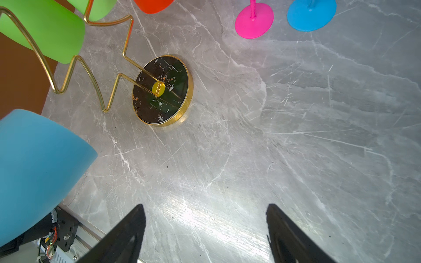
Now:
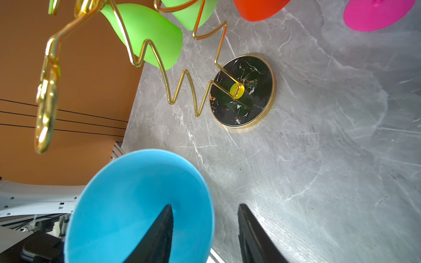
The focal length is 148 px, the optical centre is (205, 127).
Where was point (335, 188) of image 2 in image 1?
[242, 164]
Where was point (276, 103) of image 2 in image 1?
[194, 98]
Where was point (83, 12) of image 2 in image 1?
out of view
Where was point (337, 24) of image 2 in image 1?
[232, 33]
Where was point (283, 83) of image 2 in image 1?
[198, 80]
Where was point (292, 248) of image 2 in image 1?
[216, 230]
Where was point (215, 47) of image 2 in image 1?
[138, 49]
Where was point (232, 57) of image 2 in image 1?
[154, 57]
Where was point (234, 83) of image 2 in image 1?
[155, 81]
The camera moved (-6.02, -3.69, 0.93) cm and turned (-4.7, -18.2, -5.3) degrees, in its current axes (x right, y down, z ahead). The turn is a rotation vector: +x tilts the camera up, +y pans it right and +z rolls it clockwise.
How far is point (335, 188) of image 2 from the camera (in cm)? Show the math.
In image 1: (242, 164)
Lens distortion: small
With the camera's turn undone = (242, 164) rotated by (4.7, 18.2, 5.3) degrees = (293, 161)
Shift in x = 293 - 335 = -42 px
Pixels from centre = 293 - 205 = 88 px
Depth = (focal length * move right - pixels from centre * move ahead) / shift = (148 * (-6.02) - 88 * 0.93) / (-42) = (-890.96 - 81.84) / (-42) = -972.8 / (-42) = 23.2 cm
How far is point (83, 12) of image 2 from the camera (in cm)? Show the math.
In image 1: out of view, so can't triangulate
Estimated depth: about 10.8 cm
